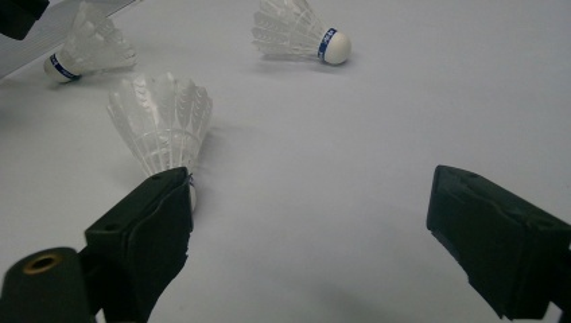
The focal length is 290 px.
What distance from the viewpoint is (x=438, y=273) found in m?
0.132

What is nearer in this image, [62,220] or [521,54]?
[62,220]

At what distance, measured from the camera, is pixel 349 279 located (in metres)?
0.135

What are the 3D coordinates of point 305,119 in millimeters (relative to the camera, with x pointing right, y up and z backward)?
(14, 31, -213)

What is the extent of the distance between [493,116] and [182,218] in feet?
0.670

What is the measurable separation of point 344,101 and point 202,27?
21.7cm

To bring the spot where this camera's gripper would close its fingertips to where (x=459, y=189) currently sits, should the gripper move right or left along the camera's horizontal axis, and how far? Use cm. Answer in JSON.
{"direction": "right", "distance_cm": 4.0}

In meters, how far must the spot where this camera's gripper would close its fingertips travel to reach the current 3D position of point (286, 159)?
0.077

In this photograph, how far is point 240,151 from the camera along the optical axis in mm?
199

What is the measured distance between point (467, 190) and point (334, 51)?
0.188 m

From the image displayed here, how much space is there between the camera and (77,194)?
0.630ft

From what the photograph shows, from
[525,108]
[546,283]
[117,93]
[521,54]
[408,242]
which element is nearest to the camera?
[546,283]

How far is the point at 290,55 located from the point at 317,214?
0.171 meters

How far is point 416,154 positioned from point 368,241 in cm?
6.7

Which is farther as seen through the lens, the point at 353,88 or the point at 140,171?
the point at 353,88

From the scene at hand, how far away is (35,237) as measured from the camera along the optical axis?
0.568 ft

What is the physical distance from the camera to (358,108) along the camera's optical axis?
0.213 m

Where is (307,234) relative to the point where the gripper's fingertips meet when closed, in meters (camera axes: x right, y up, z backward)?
(0.003, -0.032, -0.040)

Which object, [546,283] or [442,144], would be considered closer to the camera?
[546,283]

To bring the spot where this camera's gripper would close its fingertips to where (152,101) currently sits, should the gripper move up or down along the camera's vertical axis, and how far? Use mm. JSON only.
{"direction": "up", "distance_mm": 40}

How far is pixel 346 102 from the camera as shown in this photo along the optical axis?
218mm

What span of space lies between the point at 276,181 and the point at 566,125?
0.593 ft

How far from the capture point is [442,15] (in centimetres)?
29.0

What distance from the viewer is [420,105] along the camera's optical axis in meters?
0.207

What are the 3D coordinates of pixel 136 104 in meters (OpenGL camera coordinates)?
(-0.083, 0.032, -0.164)

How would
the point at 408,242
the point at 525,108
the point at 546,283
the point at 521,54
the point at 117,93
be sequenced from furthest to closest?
1. the point at 521,54
2. the point at 525,108
3. the point at 117,93
4. the point at 408,242
5. the point at 546,283

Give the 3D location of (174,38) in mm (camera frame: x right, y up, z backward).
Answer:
(-126, 140, -332)
